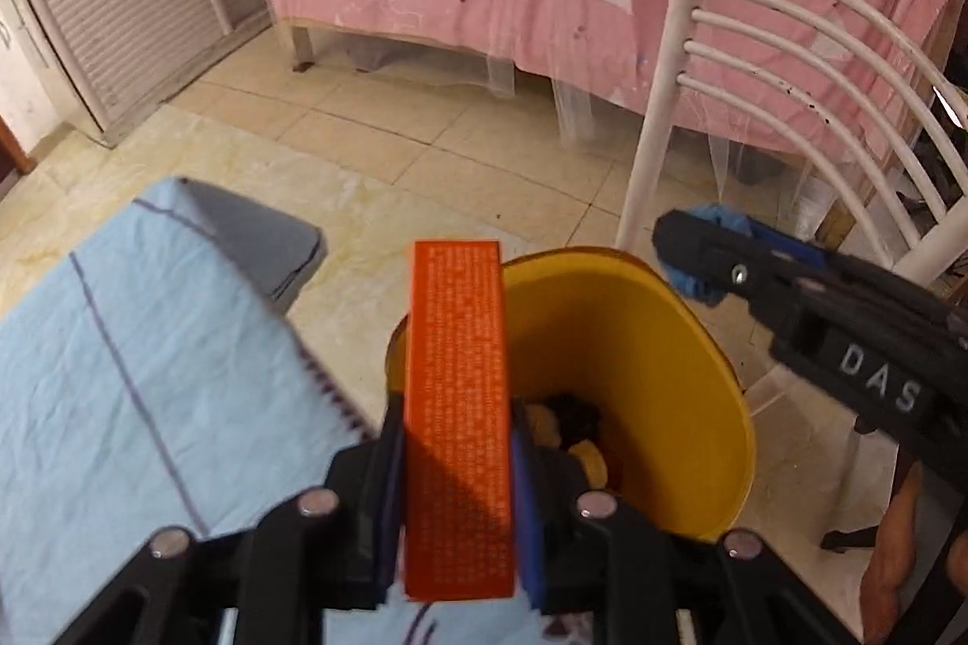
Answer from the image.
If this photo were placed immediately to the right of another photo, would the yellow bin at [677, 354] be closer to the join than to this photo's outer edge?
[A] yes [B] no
B
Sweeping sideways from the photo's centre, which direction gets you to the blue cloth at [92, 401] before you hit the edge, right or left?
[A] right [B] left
B
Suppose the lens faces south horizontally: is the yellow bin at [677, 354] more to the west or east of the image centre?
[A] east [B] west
B
